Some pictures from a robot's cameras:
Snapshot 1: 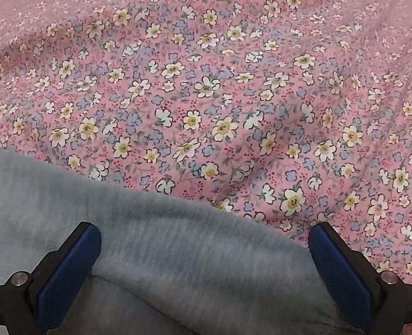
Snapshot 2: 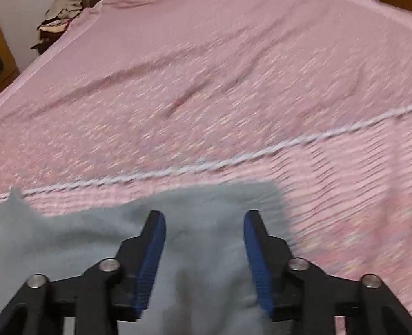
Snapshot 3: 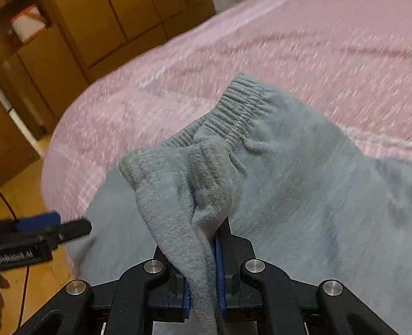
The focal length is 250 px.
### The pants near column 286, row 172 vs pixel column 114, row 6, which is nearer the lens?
pants near column 286, row 172

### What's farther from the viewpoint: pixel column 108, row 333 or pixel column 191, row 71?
pixel column 191, row 71

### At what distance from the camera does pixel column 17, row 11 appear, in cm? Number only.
124.7

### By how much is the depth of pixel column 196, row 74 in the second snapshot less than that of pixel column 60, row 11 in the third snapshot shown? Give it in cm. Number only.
100.7

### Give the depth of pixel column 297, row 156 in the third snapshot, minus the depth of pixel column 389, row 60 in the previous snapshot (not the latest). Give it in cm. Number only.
-14.5

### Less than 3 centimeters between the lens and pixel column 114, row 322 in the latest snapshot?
no

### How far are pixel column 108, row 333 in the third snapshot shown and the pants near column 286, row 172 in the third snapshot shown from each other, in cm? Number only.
13.0

